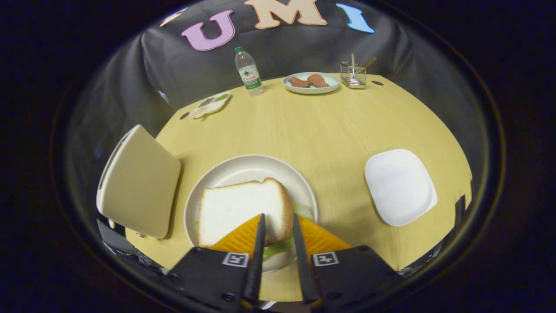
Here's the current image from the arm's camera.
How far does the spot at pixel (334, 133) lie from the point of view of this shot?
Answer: 29.6 centimeters
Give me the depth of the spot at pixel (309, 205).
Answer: 18.3 centimeters
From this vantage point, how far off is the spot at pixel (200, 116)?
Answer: 45.5 centimeters
